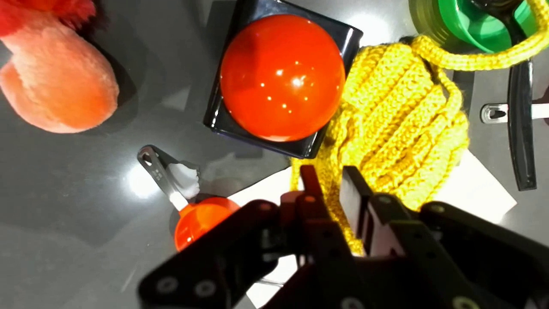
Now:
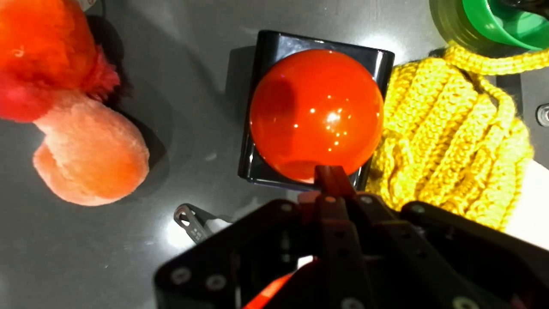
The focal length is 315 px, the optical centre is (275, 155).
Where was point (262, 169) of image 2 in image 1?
[226, 121]
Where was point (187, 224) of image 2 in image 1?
[149, 164]
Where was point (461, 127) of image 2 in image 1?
[413, 111]
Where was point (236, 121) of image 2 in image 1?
[210, 73]
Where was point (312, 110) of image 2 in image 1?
[279, 73]
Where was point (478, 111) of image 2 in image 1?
[430, 100]
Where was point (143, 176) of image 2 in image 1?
[111, 111]
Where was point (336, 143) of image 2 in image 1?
[296, 107]
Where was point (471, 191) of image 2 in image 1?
[408, 168]
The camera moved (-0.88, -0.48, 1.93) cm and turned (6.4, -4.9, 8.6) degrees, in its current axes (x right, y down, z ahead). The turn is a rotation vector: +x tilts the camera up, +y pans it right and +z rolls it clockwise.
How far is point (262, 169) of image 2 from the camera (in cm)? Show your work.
In image 1: (226, 121)
Lens distortion: small
With the camera's turn undone = (226, 121) rotated by (-6.4, 4.9, -8.6) degrees = (252, 162)
Disparity in x = 252 - 262 = -10 px
Pixels from centre = 252 - 275 = -23 px
Depth = (focal length · move right - pixels from centre · move ahead) / disparity = (315 · (-0.88) - (-23) · 1.93) / (-10) = (-277.2 - (-44.39)) / (-10) = -232.81 / (-10) = 23.3 cm
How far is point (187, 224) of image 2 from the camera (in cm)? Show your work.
In image 1: (149, 164)
Lens distortion: small
With the camera's turn undone = (149, 164) rotated by (-6.4, 4.9, -8.6) degrees = (183, 215)
Disparity in y = 215 - 224 = -9 px, too small to triangulate
Estimated depth ≈ 32.1 cm
